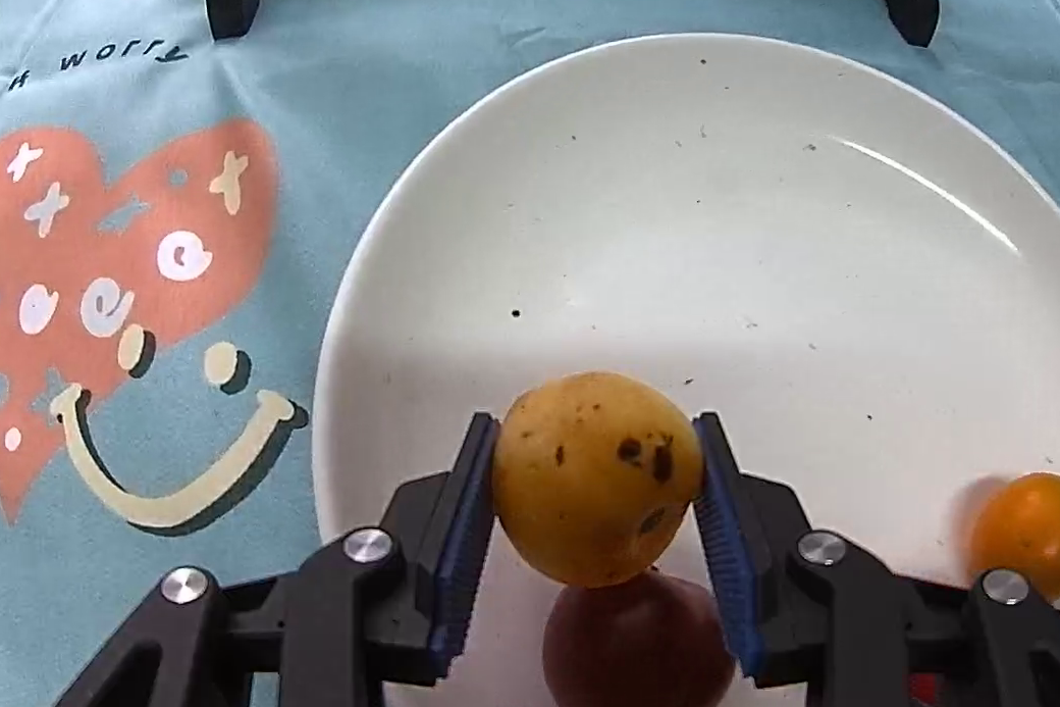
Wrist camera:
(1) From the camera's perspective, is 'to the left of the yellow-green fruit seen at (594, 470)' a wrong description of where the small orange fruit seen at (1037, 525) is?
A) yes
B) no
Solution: A) yes
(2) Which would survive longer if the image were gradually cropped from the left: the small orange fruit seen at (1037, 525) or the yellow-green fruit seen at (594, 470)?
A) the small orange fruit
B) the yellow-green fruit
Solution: A) the small orange fruit
